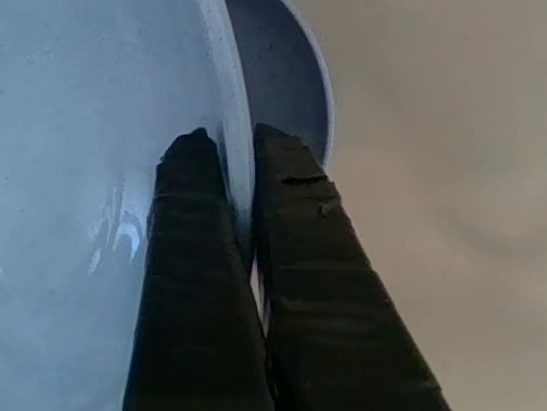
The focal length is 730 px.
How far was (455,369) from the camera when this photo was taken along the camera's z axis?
0.359 m

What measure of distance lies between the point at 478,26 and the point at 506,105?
0.034 m

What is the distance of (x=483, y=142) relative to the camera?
319mm

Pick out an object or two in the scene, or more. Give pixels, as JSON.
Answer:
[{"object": "matching blue bowl", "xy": [280, 55]}]

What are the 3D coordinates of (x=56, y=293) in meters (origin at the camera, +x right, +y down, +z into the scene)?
(-0.055, 0.022, 0.178)

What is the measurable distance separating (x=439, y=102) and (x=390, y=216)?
60 mm

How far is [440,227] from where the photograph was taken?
343 millimetres

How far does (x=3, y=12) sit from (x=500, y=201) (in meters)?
0.228

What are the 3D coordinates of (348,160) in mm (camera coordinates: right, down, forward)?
(35, -23, 363)

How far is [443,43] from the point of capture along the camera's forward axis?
31.7 centimetres

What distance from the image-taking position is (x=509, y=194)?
1.047 ft

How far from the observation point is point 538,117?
303 millimetres

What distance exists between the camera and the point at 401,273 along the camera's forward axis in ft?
1.186

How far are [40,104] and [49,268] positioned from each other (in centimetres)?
4.1

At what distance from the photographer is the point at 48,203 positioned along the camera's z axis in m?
0.175
